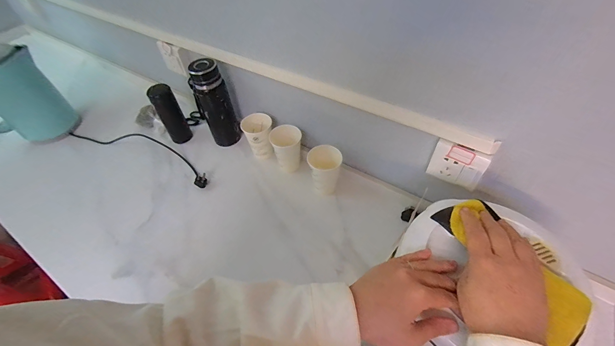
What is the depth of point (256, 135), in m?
0.78
